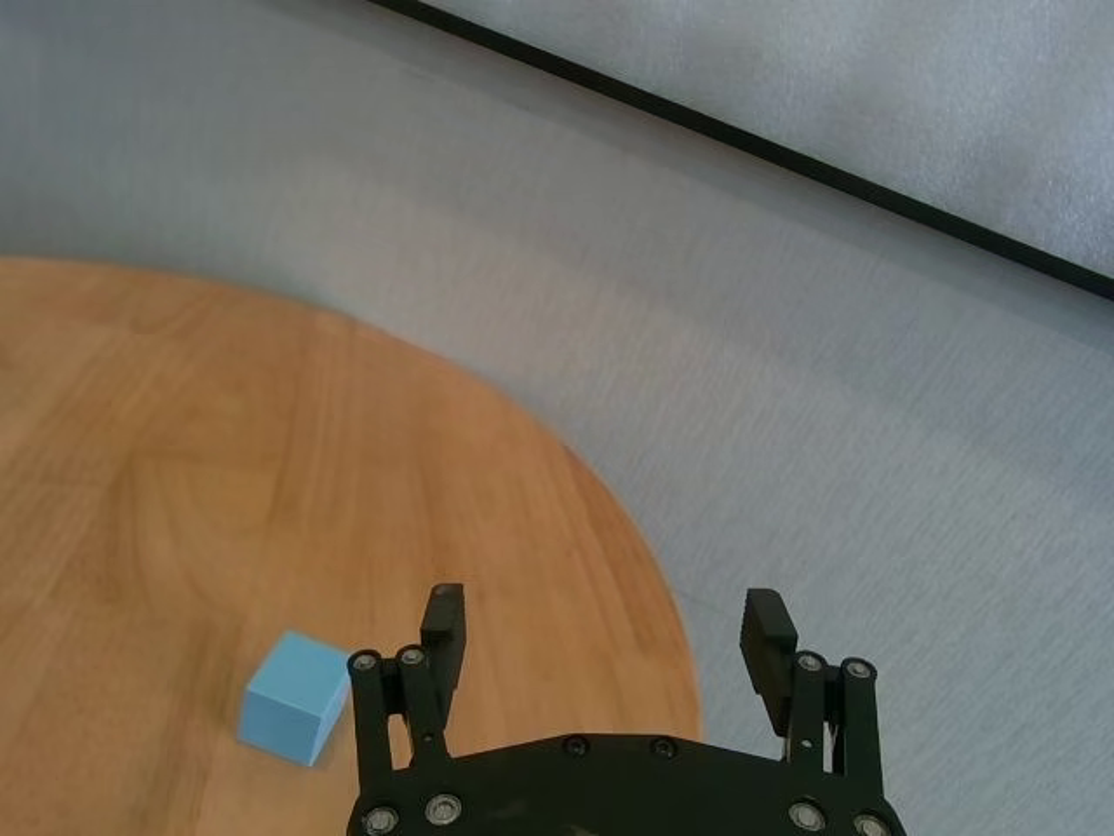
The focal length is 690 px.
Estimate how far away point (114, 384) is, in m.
0.41
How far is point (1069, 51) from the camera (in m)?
0.39
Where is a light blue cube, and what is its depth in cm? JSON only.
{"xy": [296, 695], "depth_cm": 24.4}
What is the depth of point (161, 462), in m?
0.36
